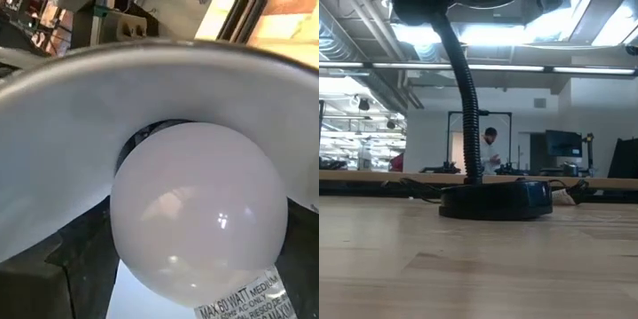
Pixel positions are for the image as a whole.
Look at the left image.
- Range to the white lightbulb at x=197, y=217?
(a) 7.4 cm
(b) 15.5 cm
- a
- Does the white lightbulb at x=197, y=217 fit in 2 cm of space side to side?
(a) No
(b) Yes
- a
